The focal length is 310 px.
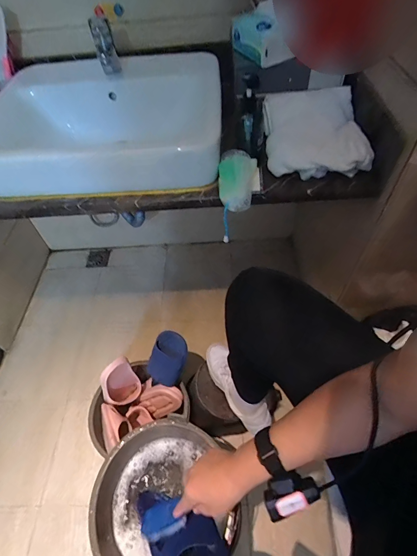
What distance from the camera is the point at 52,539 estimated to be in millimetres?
837

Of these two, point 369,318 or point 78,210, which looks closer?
point 78,210

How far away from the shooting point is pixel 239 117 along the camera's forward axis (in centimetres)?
62.6

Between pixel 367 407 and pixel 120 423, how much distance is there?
0.629m

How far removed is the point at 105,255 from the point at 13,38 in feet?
2.676

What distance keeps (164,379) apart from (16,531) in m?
0.588

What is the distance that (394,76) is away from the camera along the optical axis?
554 mm

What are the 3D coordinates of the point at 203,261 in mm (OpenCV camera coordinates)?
(-21, -71, 1339)

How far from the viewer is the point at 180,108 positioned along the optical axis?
0.737 m

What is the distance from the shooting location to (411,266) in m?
0.833

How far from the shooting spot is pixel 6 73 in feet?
2.783

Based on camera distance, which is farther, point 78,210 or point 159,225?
point 159,225

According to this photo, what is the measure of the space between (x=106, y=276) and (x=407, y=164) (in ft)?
3.855

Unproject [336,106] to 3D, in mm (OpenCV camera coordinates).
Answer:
(282, -379, 688)

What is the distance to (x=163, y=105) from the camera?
761mm

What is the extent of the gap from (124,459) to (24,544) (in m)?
0.466

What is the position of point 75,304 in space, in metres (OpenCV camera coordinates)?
(-0.528, 0.105, 1.244)

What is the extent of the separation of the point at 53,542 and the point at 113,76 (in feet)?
4.014

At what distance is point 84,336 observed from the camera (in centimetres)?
117.7

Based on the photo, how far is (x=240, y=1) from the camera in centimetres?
69.8

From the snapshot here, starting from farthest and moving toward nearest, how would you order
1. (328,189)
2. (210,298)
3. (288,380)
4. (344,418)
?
(210,298), (328,189), (288,380), (344,418)

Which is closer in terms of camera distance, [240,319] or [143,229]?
[240,319]

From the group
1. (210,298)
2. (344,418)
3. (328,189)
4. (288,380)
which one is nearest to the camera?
(344,418)
